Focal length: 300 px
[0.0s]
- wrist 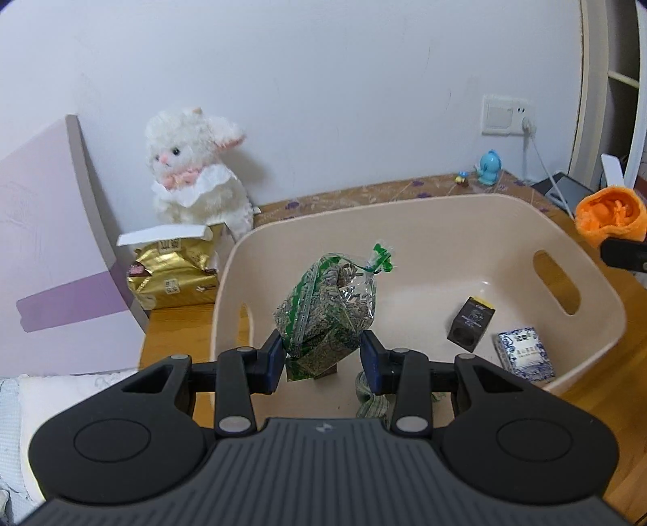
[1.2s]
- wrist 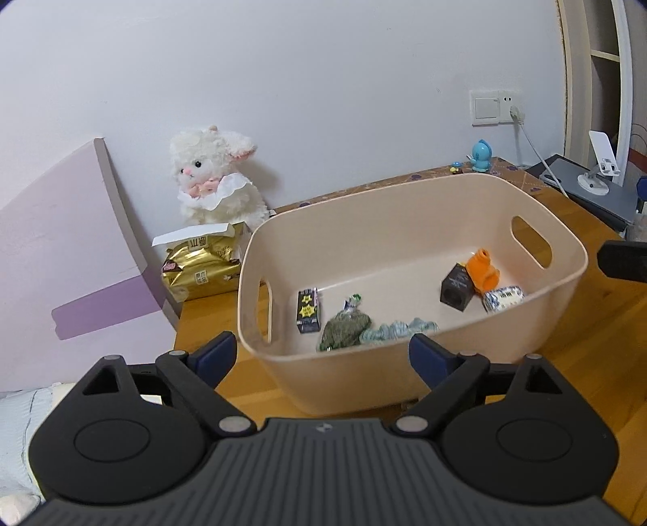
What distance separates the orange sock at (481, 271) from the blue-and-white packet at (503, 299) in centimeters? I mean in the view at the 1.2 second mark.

About 3.9 cm.

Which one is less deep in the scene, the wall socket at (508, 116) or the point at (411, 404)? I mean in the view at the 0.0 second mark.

The point at (411, 404).

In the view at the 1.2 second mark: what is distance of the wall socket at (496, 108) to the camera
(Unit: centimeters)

About 55.4 cm.

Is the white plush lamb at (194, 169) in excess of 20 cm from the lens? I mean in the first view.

Yes.

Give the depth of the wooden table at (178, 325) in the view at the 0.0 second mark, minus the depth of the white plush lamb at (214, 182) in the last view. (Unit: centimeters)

-11.2 cm.

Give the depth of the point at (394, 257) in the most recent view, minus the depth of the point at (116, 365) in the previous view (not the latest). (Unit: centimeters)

-16.7 cm.

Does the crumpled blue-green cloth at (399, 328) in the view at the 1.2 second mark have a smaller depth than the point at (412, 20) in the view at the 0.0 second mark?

Yes.

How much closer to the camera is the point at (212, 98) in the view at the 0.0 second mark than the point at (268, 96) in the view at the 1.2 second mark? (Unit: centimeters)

7.5 cm.

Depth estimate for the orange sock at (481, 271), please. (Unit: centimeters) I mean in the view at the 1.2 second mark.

About 29.3 cm.

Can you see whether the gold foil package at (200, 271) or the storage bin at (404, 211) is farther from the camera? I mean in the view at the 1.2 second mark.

The gold foil package.

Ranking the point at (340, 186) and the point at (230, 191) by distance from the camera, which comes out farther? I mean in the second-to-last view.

The point at (340, 186).

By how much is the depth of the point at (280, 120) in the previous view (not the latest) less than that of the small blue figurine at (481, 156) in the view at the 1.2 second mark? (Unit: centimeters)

8.7 cm.

